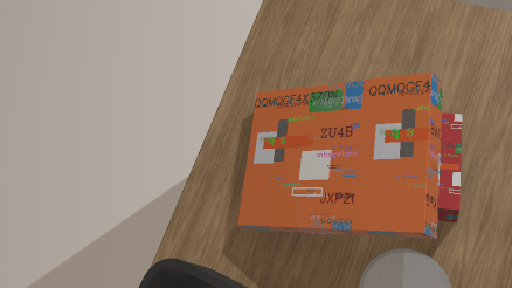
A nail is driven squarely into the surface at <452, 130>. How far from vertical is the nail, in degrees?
0 deg
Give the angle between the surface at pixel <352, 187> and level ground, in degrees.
22 deg
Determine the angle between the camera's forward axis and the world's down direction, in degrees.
22 deg
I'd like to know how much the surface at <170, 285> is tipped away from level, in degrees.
90 deg
